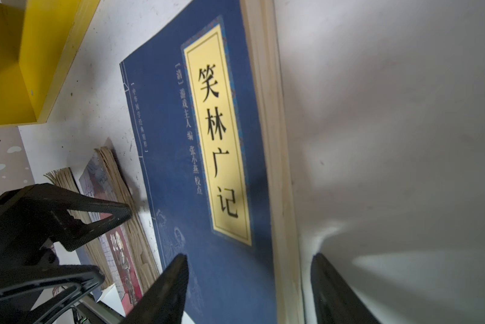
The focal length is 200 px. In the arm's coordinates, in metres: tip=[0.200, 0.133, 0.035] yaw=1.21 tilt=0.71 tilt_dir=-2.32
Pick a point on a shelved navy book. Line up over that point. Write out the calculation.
Shelved navy book: at (187, 76)
Going straight down, the gripper lands at: (254, 256)
Gap right in the picture ≈ -0.043 m
Gap up in the picture ≈ 0.081 m
Picture right, in the arm's axes = (cos(yaw), sin(yaw)) = (cos(1.21), sin(1.21)) = (0.353, 0.936)
Picture up, in the arm's axes = (-sin(yaw), cos(yaw)) = (-0.936, 0.353)
Move = gap right × picture right + gap up × picture up = -0.043 × (0.353, 0.936) + 0.081 × (-0.936, 0.353) = (-0.091, -0.012) m
Goal = tip + move = (0.200, 0.133) + (-0.091, -0.012) = (0.109, 0.121) m
Distance to move = √((-0.091)² + (-0.012)²) = 0.092 m
Lined up already (within 0.02 m)? 0.092 ≥ 0.02, so no
